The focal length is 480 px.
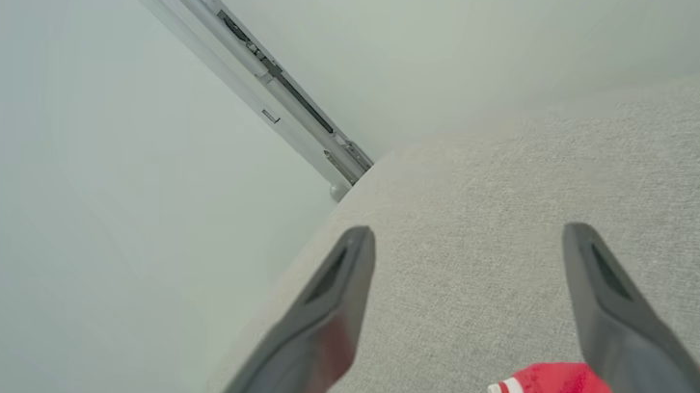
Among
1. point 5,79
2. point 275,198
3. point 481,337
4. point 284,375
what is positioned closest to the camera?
point 284,375

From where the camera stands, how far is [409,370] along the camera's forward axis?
328 millimetres

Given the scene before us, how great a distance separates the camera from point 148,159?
3.009 ft

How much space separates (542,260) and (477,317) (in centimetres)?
5.8

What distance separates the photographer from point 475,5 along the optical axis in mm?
774

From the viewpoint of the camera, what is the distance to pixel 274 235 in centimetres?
103.5

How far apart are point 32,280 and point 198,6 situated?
2.080 ft

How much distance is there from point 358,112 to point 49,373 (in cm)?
79.0

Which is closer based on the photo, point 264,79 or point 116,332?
point 116,332

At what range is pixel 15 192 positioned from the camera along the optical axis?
80.1 cm

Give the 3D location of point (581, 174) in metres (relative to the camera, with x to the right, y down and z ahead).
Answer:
(0.172, -0.016, 0.333)

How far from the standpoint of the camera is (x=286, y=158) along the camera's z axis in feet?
3.535

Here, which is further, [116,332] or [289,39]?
[289,39]

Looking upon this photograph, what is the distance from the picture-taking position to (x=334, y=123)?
52.69 inches

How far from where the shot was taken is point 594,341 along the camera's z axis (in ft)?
0.260

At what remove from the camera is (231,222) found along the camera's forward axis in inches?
39.10

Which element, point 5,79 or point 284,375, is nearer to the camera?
point 284,375

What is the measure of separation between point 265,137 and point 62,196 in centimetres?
36.9

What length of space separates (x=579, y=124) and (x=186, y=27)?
32.38 inches

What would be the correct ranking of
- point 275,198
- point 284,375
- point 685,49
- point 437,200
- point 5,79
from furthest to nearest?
point 275,198
point 5,79
point 685,49
point 437,200
point 284,375

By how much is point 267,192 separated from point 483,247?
737 mm

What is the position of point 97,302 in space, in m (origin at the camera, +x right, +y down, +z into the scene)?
(-0.389, 0.168, 0.831)

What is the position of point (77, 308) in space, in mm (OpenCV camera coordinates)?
(-412, 174, 819)
